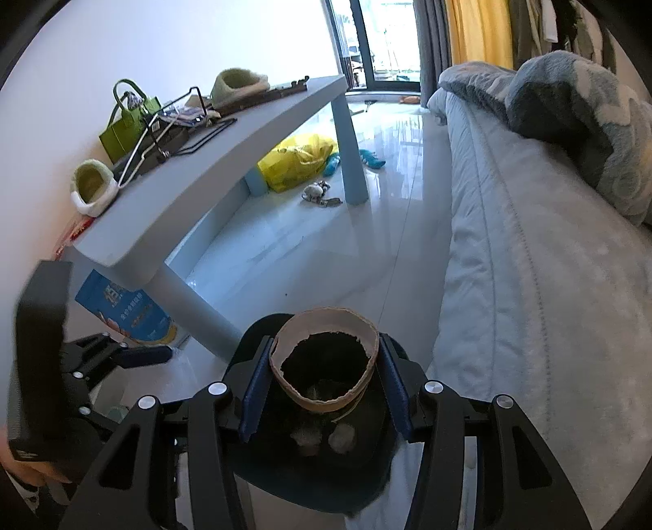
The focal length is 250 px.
In this photo, of the point at (139, 155) and the point at (386, 298), the one closer to the camera is the point at (139, 155).
Of the point at (492, 270) and the point at (274, 141), the one in front from the camera's view is the point at (492, 270).
In this image, the depth of the point at (406, 280) is roughly 63.9 centimetres.
The distance between the camera and the point at (432, 408) comes out to 6.6 centimetres.
The picture puts the point at (283, 173) at a depth of 97.7 centimetres.
The real-world distance between the point at (492, 270) and the point at (432, 408) is approximately 17.1 centimetres.
The real-world distance between the point at (274, 141) and the point at (386, 298) is approximately 44.9 centimetres.
